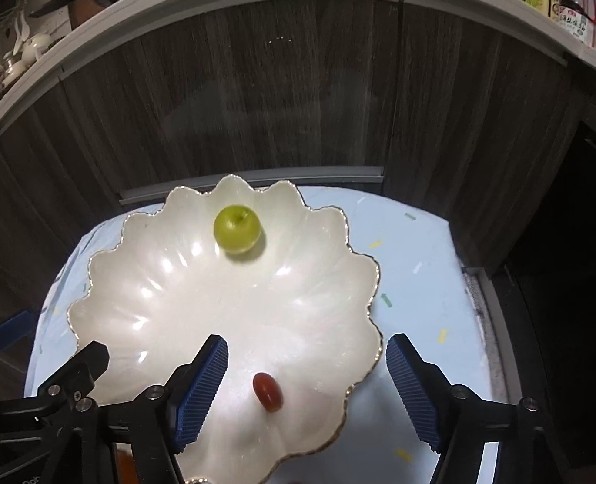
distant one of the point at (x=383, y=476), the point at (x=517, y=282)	the point at (x=517, y=282)
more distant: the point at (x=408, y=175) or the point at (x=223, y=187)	the point at (x=408, y=175)
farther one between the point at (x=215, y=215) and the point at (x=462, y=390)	the point at (x=215, y=215)
